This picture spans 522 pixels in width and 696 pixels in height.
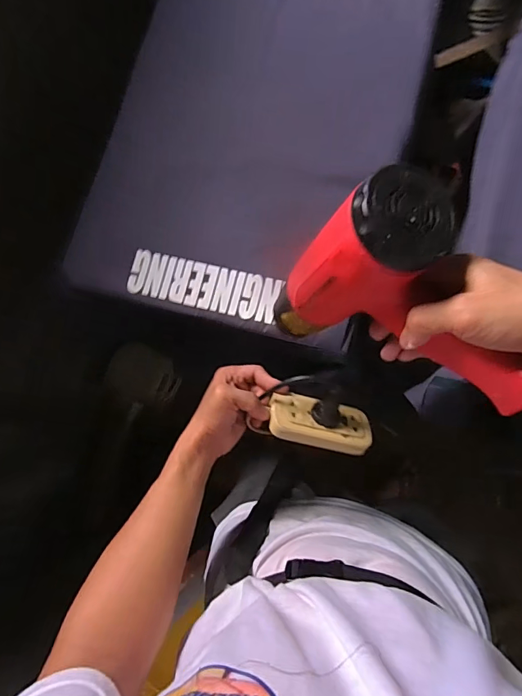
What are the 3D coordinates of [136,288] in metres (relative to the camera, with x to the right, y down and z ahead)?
(-0.180, -0.087, 0.617)

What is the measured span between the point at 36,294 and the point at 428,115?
1188 millimetres

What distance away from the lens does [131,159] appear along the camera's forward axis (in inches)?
25.40

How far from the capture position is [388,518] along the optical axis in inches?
23.19

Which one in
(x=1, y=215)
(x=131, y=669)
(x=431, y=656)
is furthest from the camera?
(x=1, y=215)

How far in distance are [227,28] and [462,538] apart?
1396 mm

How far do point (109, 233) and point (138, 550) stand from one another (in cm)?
44.6

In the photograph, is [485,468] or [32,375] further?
[485,468]

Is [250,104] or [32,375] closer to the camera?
[250,104]

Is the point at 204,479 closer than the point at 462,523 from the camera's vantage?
Yes

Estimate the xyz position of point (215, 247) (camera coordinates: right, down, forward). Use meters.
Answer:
(-0.066, -0.145, 0.610)

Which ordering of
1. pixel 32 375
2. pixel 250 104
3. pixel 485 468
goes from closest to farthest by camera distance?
pixel 250 104, pixel 32 375, pixel 485 468

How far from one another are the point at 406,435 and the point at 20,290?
115.6 centimetres

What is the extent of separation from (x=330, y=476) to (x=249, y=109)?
1127 millimetres

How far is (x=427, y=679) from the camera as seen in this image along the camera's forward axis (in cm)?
27.6

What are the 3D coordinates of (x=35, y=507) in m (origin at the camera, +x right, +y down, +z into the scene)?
(-0.568, 0.403, 1.073)

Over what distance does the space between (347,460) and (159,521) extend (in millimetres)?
1071

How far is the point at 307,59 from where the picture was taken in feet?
2.017

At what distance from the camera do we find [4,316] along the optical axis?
988 mm

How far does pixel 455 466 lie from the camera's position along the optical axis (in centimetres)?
128.8

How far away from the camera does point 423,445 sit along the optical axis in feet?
4.338

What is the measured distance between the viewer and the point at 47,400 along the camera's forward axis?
112.5 centimetres

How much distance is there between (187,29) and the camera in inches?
24.93
